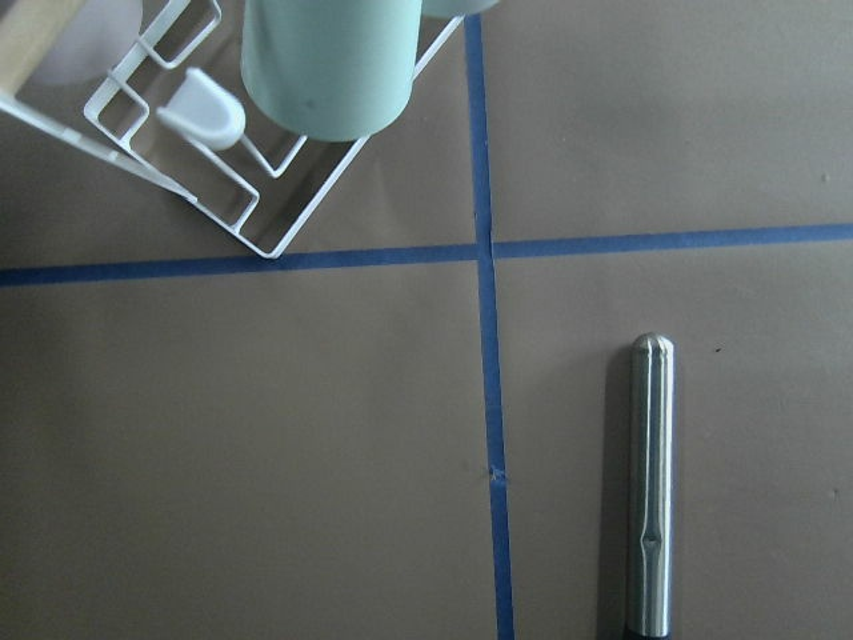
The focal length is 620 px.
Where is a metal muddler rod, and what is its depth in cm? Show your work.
Location: (653, 354)
Edges: (631, 486), (672, 487)
Span in pixels = sqrt((672 - 631)**2 + (487 - 486)**2) = 41 px
Physical span ~ 2.3 cm
Depth = focal length * physical span / span in pixels = 620 * 2.3 / 41 = 34.8 cm
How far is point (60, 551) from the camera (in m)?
0.36
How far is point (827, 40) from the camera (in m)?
0.36
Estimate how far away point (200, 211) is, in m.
0.36
